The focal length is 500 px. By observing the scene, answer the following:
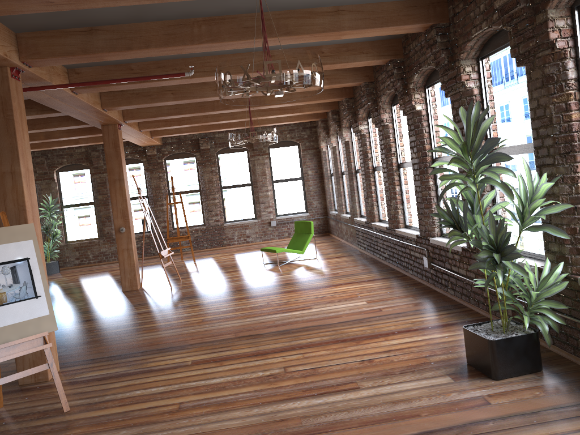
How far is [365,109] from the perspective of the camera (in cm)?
927

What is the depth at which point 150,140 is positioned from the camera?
1241 cm

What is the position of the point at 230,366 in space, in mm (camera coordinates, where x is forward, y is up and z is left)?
(4722, -1617, 562)

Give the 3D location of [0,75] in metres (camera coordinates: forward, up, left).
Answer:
(4.82, 1.15, 2.78)

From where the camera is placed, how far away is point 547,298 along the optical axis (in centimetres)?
420

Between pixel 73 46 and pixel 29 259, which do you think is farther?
pixel 73 46

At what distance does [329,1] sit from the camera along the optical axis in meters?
5.00

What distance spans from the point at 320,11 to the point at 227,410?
12.6 ft

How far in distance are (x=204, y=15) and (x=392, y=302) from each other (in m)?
4.02

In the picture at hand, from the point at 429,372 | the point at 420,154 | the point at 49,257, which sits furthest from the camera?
the point at 49,257

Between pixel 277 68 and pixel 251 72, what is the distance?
7.1 inches

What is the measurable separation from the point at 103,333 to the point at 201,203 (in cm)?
801

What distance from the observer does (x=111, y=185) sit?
9209 millimetres

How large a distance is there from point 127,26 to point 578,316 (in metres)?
4.73

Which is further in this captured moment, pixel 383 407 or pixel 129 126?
pixel 129 126

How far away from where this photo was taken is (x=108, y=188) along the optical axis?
13.9 metres

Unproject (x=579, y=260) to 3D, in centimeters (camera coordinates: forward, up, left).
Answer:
(381, -50, -220)

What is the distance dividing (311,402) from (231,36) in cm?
348

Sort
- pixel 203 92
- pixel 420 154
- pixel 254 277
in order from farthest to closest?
pixel 254 277
pixel 203 92
pixel 420 154

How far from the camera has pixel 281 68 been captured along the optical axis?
11.0 feet

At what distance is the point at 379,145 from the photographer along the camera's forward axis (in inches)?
361

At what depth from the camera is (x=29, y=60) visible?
486cm

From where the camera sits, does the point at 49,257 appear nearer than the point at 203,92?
No
